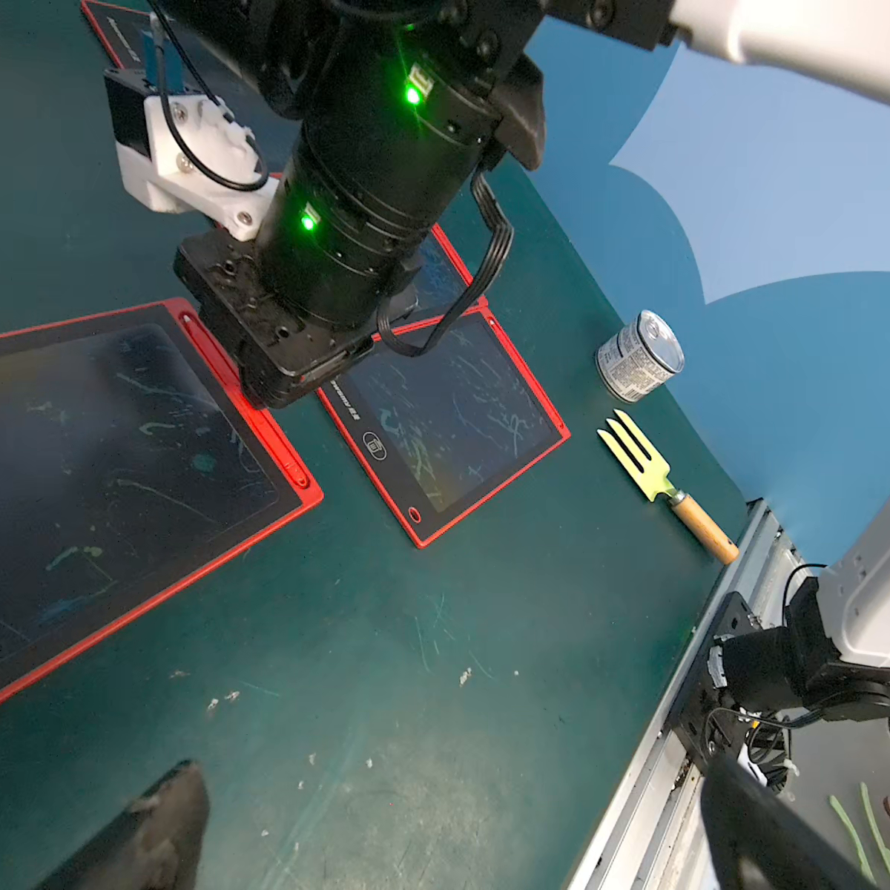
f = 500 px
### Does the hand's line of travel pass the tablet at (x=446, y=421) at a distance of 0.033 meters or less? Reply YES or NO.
NO

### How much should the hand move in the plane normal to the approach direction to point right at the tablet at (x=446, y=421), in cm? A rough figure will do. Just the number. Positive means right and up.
-1, -5

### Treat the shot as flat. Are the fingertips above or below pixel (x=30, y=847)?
above

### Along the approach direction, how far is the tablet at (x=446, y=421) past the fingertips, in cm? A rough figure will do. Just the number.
30

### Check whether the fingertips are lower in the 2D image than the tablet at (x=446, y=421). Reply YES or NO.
YES

